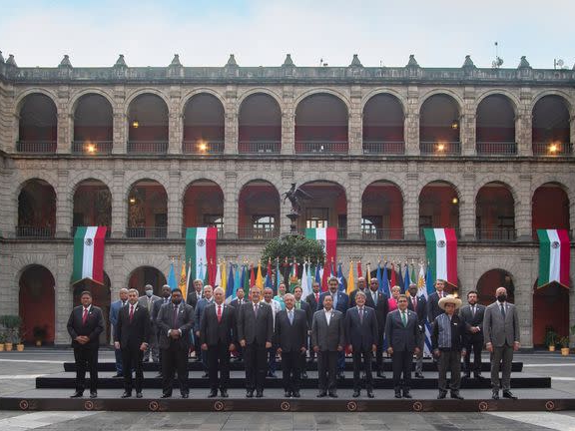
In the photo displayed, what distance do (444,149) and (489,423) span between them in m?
31.4

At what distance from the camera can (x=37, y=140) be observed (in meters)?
44.5

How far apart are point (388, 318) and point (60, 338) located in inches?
1136

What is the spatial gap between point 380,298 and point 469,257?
24.5 m

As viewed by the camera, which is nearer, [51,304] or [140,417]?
[140,417]

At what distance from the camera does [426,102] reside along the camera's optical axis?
42.3 meters

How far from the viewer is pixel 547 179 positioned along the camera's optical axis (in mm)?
40234

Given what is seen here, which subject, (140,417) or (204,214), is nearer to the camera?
(140,417)

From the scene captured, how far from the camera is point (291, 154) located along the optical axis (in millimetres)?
40657

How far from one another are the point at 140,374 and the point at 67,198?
28277mm

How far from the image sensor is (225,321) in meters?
14.4

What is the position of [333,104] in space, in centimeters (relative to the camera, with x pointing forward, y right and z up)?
(4247, 255, 611)

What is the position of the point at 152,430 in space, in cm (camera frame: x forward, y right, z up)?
(1165, -203, -323)

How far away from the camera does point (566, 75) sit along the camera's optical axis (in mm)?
40532

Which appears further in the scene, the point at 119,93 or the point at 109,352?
the point at 119,93

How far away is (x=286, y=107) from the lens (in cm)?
4094

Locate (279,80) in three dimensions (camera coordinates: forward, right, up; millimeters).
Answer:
(40978, -448, 7160)

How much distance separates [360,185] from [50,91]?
1722 centimetres

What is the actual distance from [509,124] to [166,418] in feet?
115

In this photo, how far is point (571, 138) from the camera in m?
40.6

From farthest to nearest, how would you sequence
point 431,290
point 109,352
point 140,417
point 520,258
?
1. point 520,258
2. point 109,352
3. point 431,290
4. point 140,417

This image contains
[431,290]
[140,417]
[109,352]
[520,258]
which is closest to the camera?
[140,417]

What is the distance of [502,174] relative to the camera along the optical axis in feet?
133
